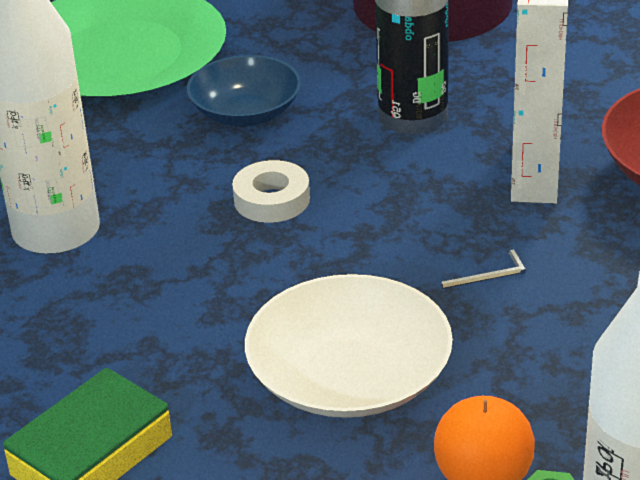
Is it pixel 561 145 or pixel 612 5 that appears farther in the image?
pixel 612 5

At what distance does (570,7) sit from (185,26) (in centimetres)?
39.4

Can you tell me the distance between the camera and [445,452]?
1.11m

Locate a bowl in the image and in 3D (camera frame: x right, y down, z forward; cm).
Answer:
(244,89), at (-7.2, -14.4, 155.8)

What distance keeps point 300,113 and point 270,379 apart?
15.42 inches

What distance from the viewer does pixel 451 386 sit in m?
1.22

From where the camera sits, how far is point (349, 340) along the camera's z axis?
4.141ft

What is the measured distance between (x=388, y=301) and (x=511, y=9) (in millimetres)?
511

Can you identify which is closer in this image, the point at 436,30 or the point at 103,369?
the point at 103,369

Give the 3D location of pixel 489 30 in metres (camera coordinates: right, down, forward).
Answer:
(0.170, -0.211, 1.636)

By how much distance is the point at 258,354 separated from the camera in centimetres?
122.3

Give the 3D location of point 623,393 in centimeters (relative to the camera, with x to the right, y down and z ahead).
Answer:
(17.5, 8.8, 93.6)

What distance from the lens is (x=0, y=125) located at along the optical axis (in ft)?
4.28

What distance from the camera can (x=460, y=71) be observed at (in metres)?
1.58

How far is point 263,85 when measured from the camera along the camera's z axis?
1.56 m

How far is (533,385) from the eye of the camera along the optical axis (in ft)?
4.00

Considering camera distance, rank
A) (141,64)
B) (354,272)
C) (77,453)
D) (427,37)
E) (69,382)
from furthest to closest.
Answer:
(141,64) → (427,37) → (354,272) → (69,382) → (77,453)

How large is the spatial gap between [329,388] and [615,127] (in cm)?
39.0
